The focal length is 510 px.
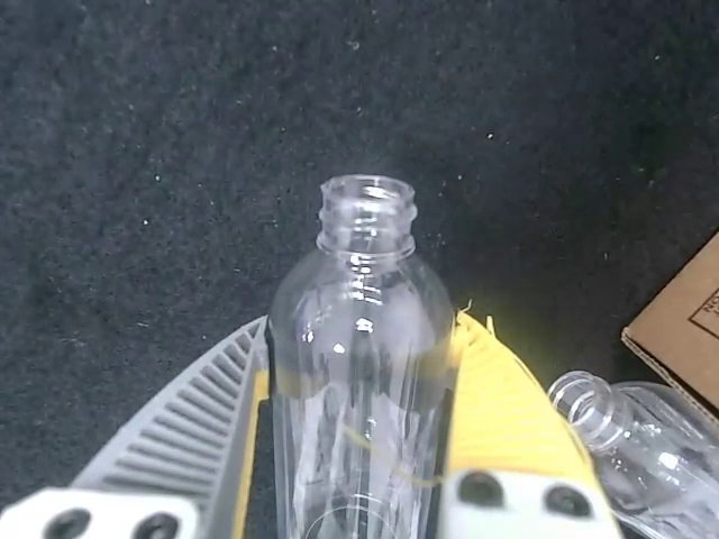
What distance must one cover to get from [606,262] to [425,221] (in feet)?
0.177

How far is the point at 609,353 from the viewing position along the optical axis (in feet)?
0.511

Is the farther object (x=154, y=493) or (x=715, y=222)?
(x=715, y=222)

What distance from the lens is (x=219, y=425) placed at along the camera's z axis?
92 mm

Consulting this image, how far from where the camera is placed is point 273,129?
12.8 cm

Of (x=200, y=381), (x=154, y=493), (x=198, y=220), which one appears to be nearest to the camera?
(x=154, y=493)

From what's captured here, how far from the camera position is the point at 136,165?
0.130 m

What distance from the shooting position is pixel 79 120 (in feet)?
0.411

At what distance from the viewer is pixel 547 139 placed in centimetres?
13.3

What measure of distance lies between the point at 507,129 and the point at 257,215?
0.225 ft

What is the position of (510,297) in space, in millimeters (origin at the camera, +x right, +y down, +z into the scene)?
(47, 10, 148)

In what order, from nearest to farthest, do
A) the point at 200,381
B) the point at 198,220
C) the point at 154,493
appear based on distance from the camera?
the point at 154,493, the point at 200,381, the point at 198,220

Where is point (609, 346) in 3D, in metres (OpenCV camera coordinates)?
(0.079, 0.025, 0.155)

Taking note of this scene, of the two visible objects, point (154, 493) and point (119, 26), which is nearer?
point (154, 493)

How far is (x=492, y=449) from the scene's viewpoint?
0.280 feet

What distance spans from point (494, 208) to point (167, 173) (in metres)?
0.087

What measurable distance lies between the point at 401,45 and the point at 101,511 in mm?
112

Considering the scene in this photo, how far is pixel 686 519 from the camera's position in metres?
0.130

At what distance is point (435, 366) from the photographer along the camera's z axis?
113 millimetres

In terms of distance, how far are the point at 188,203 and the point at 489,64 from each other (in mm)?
84

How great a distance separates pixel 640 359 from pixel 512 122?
84 mm

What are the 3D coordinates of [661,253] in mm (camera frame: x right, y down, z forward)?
(89, -3, 146)

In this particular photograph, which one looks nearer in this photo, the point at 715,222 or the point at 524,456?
the point at 524,456
